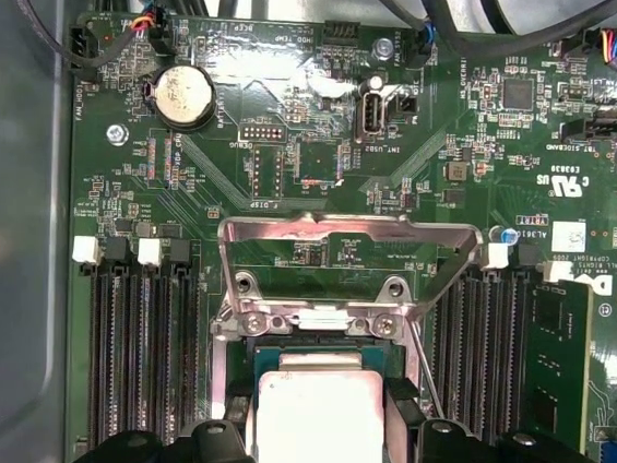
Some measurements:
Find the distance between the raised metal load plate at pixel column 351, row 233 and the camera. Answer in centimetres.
16.1 cm
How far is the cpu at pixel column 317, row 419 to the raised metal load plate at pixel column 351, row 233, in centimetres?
6.5 cm
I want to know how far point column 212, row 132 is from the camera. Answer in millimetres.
156 mm
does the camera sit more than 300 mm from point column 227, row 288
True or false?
false
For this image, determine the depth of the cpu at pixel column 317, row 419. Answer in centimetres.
14.1 cm
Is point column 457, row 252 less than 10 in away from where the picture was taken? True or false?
true
